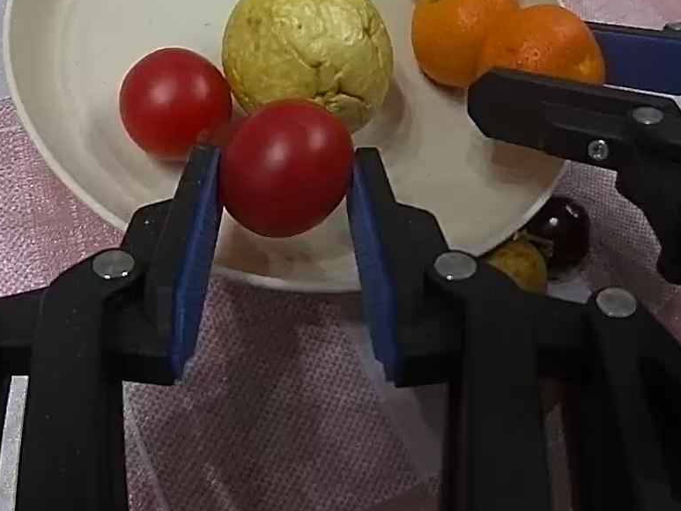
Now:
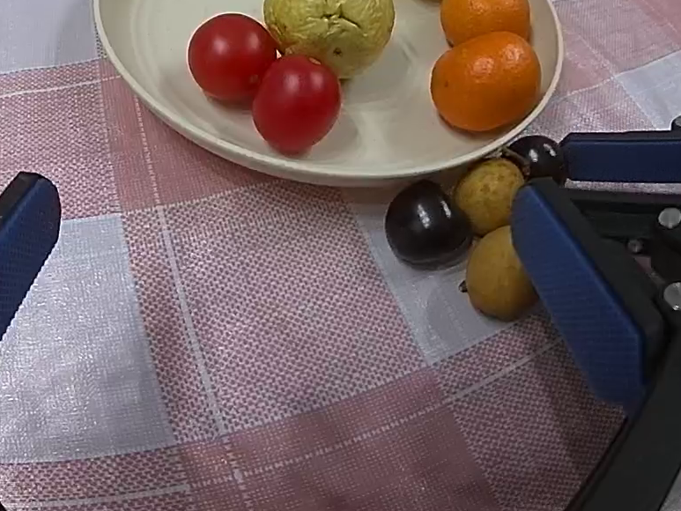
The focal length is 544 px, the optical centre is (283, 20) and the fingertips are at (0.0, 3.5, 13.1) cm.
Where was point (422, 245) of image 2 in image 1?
[430, 366]
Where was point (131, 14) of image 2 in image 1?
[55, 33]
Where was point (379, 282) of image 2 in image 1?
[377, 413]
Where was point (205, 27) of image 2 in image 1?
[141, 68]
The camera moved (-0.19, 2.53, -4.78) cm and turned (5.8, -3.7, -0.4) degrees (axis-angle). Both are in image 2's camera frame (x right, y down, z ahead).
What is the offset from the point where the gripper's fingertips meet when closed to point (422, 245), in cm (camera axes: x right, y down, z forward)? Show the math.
Match in image 1: (430, 366)
Lens distortion: too large to triangulate
Estimated depth: about 14.6 cm
Right of the camera: about 4.1 cm
Down from the camera: about 6.6 cm
Offset = (right, down, depth) - fingertips = (4.1, 6.6, 14.6) - (0.0, 3.5, 13.1) = (4.1, 3.1, 1.5) cm
Between the fingers? no
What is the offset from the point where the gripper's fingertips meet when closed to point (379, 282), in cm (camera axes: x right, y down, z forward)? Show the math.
Match in image 1: (377, 413)
Lens distortion: too large to triangulate
Estimated depth: about 15.0 cm
Right of the camera: about 2.9 cm
Down from the camera: about 8.0 cm
Offset = (right, down, depth) - fingertips = (2.9, 8.0, 15.0) - (0.0, 3.5, 13.1) = (2.9, 4.5, 1.9) cm
Between the fingers? no
